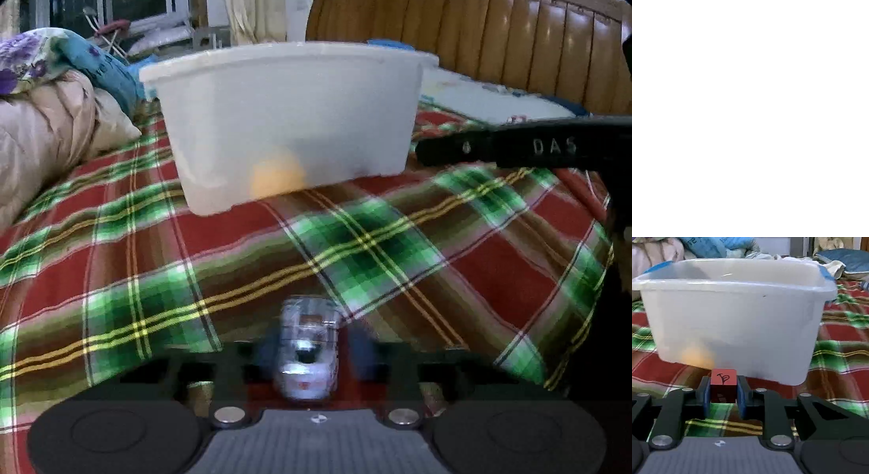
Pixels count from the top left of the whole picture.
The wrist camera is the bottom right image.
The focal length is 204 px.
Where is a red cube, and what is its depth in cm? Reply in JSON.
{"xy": [723, 386], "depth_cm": 12.4}
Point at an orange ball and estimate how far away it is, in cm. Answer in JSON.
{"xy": [697, 356], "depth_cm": 27.7}
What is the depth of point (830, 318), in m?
0.42
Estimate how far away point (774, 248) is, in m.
1.99
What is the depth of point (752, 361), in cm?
25.0
